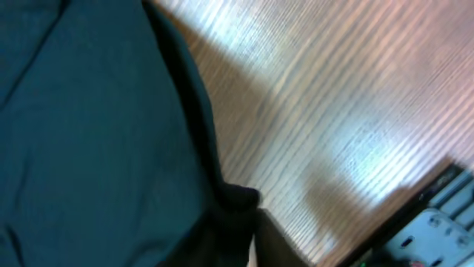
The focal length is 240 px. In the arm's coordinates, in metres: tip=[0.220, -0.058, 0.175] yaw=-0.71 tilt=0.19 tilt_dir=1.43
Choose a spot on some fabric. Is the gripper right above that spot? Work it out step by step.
Fabric: at (119, 199)
Going straight down, the gripper lands at: (252, 120)
Gap right in the picture ≈ -0.156 m
Gap up in the picture ≈ -0.097 m
Picture right, in the arm's axes = (cos(yaw), sin(yaw)) = (cos(-0.71), sin(-0.71)) = (0.758, -0.652)
Picture up, in the arm's axes = (-sin(yaw), cos(yaw)) = (0.652, 0.758)
Move = gap right · picture right + gap up · picture up = -0.156 · (0.758, -0.652) + (-0.097) · (0.652, 0.758) = (-0.181, 0.028) m
New position = tip + move = (0.220, -0.058) + (-0.181, 0.028) = (0.039, -0.030) m
Length of the move = √((-0.181)² + 0.028²) = 0.183 m
Lined up (within 0.02 m)? 0.183 ≥ 0.02, so no
